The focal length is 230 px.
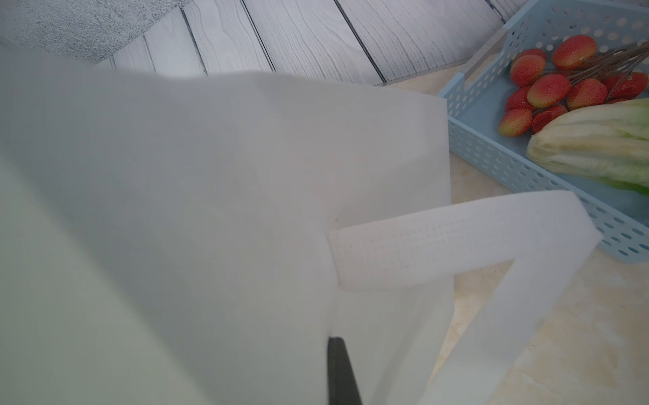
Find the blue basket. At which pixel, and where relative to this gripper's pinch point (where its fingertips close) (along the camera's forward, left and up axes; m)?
[491, 154], offset (0.199, -0.220, 0.124)

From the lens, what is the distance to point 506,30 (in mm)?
297

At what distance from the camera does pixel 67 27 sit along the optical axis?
18.13 inches

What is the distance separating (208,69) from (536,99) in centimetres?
57.7

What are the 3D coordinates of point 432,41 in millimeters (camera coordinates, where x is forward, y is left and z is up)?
(390, -191, 278)

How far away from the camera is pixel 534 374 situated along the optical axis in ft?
0.861

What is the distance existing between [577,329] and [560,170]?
175 millimetres

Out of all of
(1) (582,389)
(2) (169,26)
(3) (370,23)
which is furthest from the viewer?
(2) (169,26)

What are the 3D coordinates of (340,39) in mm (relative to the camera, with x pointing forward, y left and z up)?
(416, -35, 300)

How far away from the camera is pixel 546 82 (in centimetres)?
28.8

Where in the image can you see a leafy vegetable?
(597, 148)

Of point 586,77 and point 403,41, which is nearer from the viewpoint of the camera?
point 586,77

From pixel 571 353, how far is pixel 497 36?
0.372 m

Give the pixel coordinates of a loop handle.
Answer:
(457, 245)

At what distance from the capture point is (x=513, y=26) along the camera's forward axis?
299mm

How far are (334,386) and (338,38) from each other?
493mm

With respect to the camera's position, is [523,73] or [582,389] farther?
[523,73]

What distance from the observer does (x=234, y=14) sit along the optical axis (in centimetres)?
42.7

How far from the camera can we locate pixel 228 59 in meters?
0.466

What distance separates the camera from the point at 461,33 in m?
0.371
